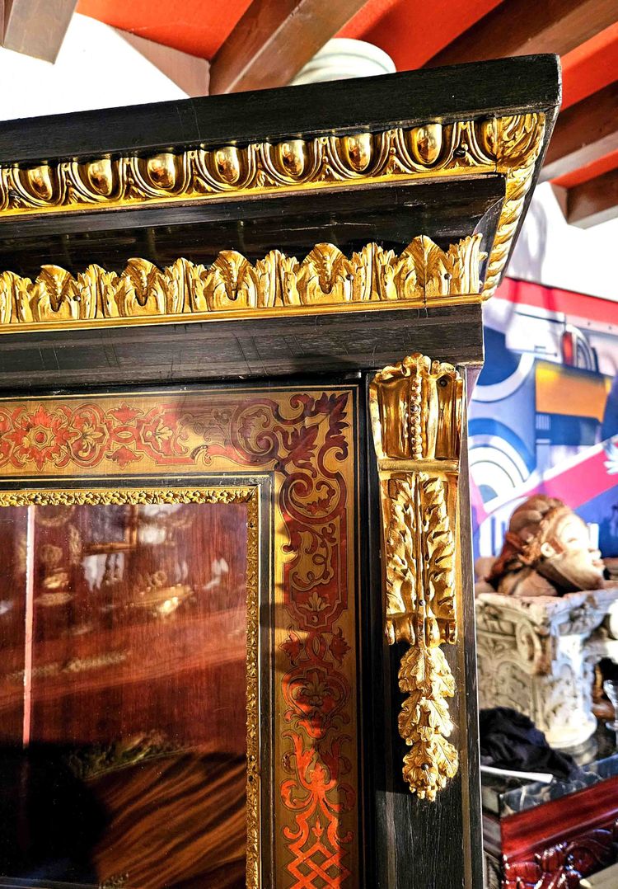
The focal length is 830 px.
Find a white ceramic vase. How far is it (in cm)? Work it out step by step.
Location: (344, 62)
Edge pixels: (291, 81), (388, 55)
Size in the image = √((388 - 291)² + (81 - 55)²) = 100 px
Physical size ≈ 20.0 cm
Depth = focal length · physical size / size in the image = 830 · 20.0 / 100 = 166.0 cm
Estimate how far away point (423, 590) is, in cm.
119.8
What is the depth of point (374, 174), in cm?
116.7
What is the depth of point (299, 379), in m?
1.303
